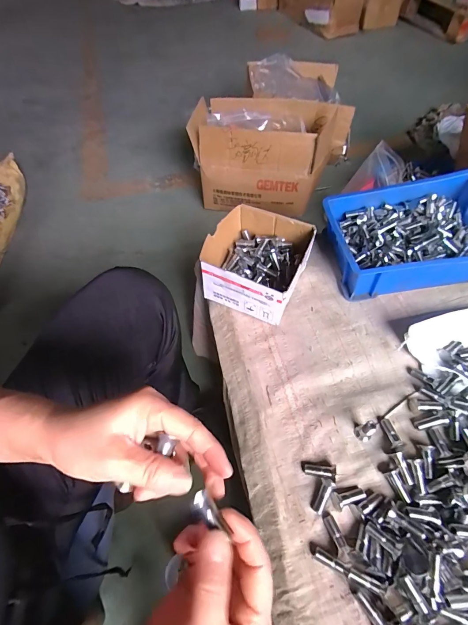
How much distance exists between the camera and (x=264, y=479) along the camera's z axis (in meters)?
0.378

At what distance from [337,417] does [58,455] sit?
31.8 centimetres

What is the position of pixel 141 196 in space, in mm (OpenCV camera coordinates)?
(-349, -441, 1242)

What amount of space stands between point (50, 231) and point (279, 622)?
1.181 m

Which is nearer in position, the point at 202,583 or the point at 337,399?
the point at 202,583

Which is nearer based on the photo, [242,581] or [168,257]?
[242,581]

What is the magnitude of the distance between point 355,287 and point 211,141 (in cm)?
71.3

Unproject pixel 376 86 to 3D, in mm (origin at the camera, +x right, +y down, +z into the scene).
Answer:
(708, -1117, 1621)

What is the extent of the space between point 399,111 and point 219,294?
1.608 meters

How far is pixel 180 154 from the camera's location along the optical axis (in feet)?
4.484

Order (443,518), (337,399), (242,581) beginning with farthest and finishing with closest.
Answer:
1. (337,399)
2. (443,518)
3. (242,581)

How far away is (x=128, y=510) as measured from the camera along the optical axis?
2.026 feet

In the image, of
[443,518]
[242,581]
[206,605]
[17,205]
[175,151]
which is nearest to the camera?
[206,605]

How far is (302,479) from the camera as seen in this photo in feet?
1.233

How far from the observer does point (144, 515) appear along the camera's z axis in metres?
0.618

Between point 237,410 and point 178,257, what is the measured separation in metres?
0.673

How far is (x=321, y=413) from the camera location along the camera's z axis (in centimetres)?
42.2

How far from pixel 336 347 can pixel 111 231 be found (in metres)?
0.967

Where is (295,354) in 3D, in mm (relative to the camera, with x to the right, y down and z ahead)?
(88, 61, 470)

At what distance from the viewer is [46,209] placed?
1.153m

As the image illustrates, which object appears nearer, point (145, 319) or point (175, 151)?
point (145, 319)

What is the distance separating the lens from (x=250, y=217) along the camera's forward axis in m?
0.542

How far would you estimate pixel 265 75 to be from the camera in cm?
125.2
